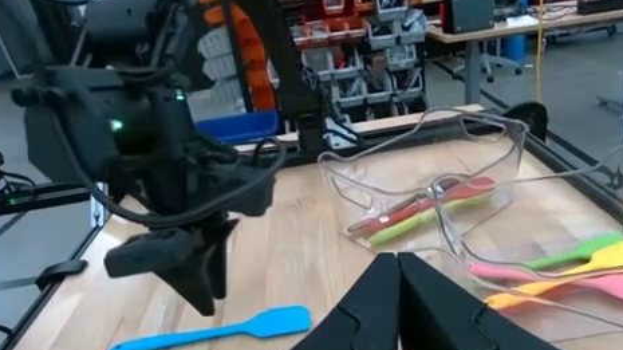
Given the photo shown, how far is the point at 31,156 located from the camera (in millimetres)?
297

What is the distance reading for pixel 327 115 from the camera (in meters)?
0.81

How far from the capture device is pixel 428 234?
551 mm

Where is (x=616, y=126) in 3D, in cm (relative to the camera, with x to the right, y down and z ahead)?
(213.4, -34.0, 284.5)

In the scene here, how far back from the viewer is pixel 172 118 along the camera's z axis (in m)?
0.35

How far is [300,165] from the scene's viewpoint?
826mm

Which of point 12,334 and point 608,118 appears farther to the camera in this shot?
point 608,118

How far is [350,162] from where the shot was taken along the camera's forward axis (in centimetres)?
80.0

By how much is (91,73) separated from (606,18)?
2.91 metres

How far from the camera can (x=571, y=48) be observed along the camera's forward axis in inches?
190.15

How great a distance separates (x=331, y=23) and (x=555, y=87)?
8.297ft

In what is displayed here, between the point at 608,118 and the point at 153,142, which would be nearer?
the point at 153,142

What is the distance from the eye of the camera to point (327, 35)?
7.683 ft

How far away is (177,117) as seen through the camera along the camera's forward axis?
0.35 m

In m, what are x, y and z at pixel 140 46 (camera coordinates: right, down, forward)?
(-0.127, -0.096, 0.342)

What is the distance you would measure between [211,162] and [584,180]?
51.2cm

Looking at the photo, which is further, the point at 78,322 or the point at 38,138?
the point at 78,322

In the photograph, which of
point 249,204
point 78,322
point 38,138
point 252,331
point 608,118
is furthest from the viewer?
point 608,118

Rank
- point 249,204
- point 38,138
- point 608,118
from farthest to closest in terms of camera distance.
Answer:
point 608,118
point 249,204
point 38,138

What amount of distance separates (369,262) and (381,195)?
6.45 inches

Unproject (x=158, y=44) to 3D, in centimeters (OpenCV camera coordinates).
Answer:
(-11.1, -9.5, 33.5)

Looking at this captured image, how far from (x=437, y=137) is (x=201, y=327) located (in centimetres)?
55.8

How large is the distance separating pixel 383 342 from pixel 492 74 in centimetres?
472.0
